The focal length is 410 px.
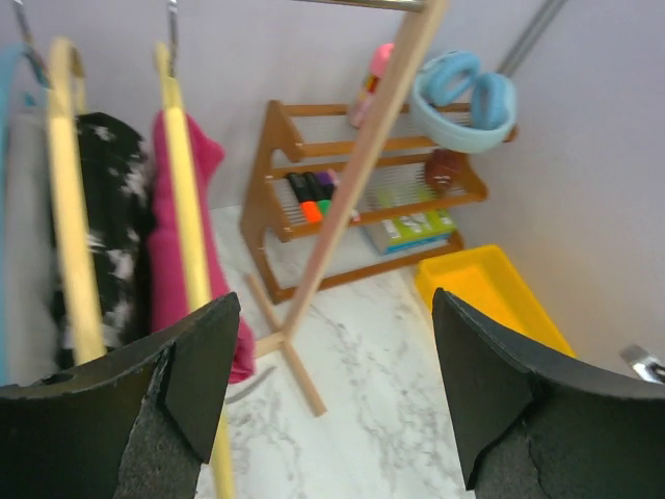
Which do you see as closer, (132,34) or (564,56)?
(132,34)

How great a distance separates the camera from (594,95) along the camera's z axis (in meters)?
0.762

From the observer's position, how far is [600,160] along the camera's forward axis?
0.777 metres

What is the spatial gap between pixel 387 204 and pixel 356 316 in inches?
9.66

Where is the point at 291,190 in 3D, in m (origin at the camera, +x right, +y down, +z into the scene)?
(-0.082, -0.104, 0.704)

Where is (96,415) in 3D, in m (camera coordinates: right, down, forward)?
(-0.040, 0.027, 0.066)

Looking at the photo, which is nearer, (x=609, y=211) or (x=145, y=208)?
(x=145, y=208)

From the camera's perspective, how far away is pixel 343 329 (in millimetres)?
763

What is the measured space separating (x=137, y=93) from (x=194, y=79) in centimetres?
8.0

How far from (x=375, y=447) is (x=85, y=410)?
2.194 ft

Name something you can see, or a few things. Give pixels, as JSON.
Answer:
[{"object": "hanger", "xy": [185, 187]}]

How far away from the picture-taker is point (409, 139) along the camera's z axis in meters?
0.667

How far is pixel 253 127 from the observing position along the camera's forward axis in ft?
2.301

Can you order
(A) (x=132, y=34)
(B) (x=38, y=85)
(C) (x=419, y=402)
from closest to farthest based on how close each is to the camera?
(B) (x=38, y=85) → (A) (x=132, y=34) → (C) (x=419, y=402)

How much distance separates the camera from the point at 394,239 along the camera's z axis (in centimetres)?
85.6

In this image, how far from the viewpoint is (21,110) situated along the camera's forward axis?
31.4 cm

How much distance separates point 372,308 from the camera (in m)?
0.814

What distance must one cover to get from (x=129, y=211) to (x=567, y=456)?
13.30 inches
